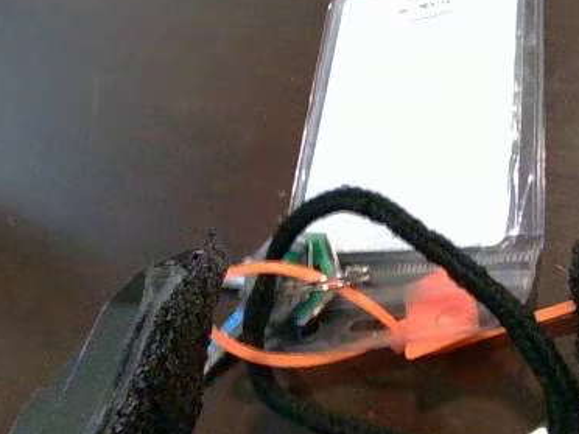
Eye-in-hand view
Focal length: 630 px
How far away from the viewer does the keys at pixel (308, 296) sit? It's roughly 5.8 in from the lens.
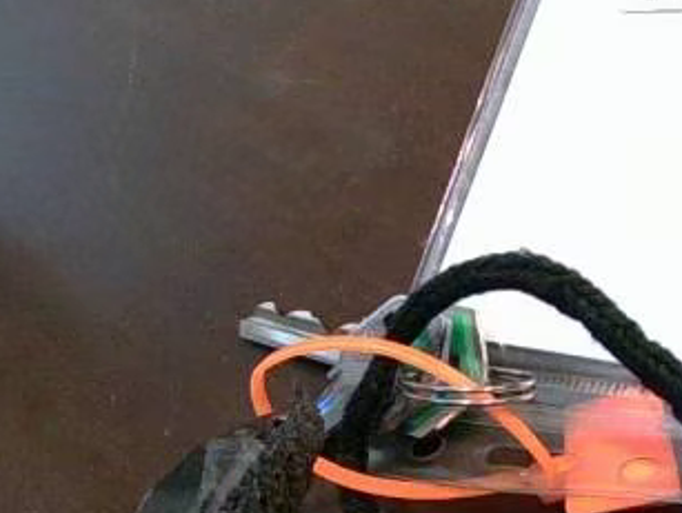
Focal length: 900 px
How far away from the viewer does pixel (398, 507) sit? It's roughly 5.2 in from the lens.
